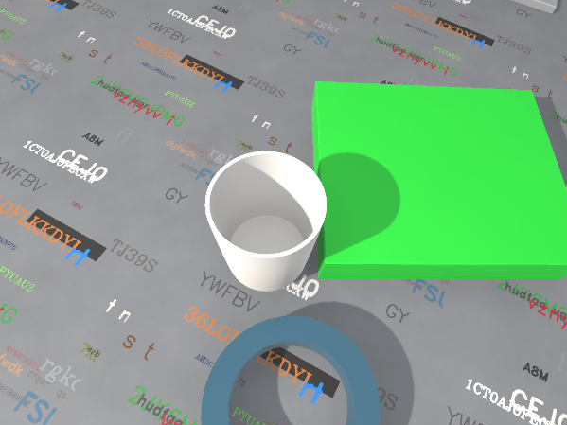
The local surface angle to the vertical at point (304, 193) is 3°.
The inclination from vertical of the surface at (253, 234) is 90°.
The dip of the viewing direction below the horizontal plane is 63°.
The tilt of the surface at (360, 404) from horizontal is 1°.
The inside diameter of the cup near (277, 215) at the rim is 6.5 centimetres.
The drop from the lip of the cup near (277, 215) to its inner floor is 7.6 centimetres.
